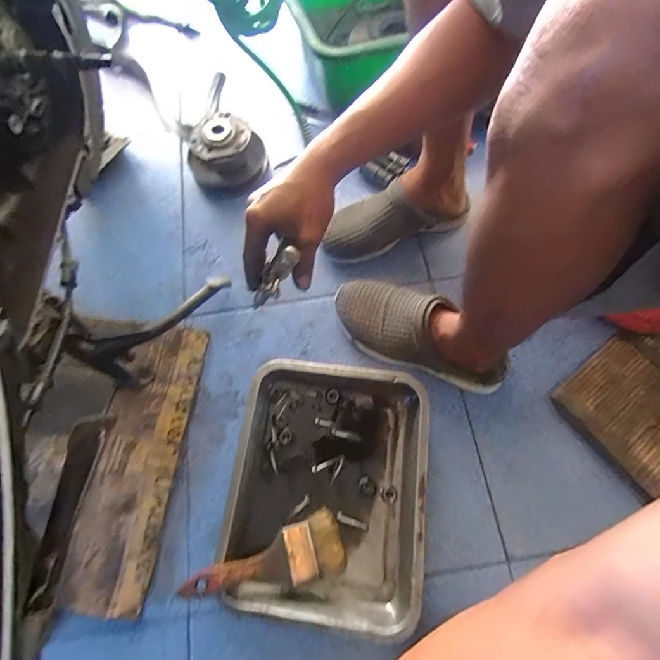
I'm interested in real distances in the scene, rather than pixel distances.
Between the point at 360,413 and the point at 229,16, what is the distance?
1.531 feet

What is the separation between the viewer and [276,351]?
0.581m

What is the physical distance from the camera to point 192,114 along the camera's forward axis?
79.0 cm

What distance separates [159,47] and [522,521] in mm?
1148

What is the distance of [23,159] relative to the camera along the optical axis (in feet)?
1.339

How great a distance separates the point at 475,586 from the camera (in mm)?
466

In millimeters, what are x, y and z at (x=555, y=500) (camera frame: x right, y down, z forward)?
(300, 227, 500)

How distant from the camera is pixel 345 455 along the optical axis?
20.29 inches

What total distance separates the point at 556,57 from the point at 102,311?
0.637m

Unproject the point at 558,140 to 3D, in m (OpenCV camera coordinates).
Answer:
(0.102, -0.085, 0.168)

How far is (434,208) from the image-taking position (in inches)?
23.67

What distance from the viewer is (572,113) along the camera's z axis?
0.517 feet

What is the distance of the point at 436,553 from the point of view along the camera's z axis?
0.488 meters

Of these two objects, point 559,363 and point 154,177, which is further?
point 154,177

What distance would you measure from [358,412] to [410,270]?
256mm

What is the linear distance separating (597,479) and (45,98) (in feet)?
2.754

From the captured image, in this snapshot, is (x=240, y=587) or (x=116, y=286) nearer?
(x=240, y=587)

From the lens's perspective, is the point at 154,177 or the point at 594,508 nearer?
the point at 594,508

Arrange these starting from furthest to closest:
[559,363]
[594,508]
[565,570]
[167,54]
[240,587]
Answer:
[167,54]
[559,363]
[594,508]
[240,587]
[565,570]

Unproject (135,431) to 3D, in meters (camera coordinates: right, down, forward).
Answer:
(-0.274, 0.143, 0.532)

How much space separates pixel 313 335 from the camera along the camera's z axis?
1.936ft

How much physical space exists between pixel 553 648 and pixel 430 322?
347 millimetres

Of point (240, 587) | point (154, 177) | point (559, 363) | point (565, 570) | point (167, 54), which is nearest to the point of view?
point (565, 570)
